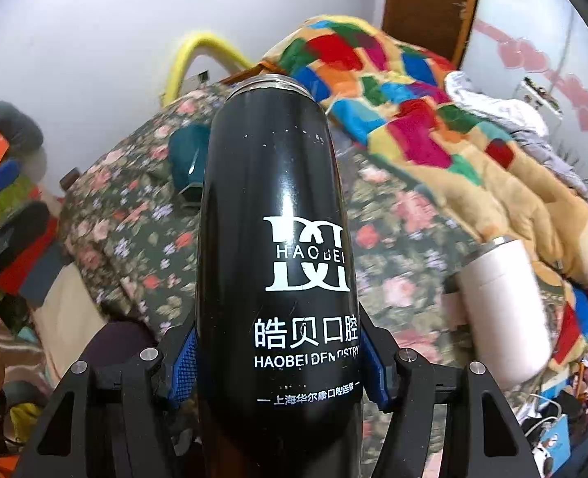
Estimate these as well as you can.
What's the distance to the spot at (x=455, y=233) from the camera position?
27.5 cm
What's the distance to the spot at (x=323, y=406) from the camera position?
6.2 cm
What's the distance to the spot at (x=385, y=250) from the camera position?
26.7 cm
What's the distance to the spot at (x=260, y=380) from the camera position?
6.2 cm
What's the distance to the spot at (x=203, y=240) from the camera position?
8.5 cm
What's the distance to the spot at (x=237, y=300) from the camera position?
7.0 cm
